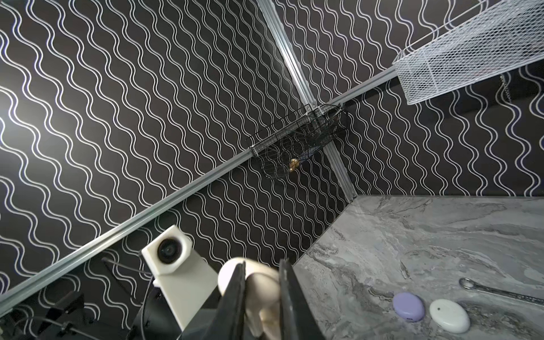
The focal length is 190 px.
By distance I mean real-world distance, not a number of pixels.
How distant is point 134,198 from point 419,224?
78.5cm

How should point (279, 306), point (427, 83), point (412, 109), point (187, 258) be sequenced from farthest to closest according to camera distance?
point (412, 109) → point (427, 83) → point (187, 258) → point (279, 306)

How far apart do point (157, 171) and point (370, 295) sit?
609mm

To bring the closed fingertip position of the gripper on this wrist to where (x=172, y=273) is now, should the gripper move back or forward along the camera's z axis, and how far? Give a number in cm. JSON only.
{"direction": "forward", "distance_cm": 7.7}

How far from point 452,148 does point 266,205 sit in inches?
22.98

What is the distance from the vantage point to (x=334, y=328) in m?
0.406

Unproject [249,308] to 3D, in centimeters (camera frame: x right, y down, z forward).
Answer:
(-0.4, 4.7, 6.6)

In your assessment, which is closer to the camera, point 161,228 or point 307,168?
point 161,228

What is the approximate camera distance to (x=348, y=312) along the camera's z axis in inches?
16.56

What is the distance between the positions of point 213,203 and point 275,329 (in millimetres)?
569

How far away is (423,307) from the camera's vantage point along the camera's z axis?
349 mm

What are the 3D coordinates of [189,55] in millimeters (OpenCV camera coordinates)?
(-234, -333, 614)

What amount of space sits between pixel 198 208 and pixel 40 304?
36.3cm

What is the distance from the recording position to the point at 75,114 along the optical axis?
46.2 centimetres

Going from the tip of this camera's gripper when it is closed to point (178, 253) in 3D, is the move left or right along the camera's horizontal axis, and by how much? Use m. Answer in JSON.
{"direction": "left", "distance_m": 0.076}

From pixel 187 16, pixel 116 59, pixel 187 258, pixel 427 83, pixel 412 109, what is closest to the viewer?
pixel 187 258

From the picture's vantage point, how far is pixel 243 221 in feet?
2.115

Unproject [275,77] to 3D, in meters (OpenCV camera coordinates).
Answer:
(0.056, -0.341, 0.784)

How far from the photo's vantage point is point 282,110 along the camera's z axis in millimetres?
783

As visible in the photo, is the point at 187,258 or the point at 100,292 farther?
the point at 100,292

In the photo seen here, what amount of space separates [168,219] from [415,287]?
61.1cm

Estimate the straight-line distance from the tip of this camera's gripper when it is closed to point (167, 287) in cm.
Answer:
11.9

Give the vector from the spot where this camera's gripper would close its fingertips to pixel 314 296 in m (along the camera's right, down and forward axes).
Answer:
(0.139, 0.274, 0.407)

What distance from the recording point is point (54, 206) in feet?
1.408

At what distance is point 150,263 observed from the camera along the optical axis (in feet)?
0.531

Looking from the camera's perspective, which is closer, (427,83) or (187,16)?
(427,83)

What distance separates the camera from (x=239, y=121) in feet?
2.224
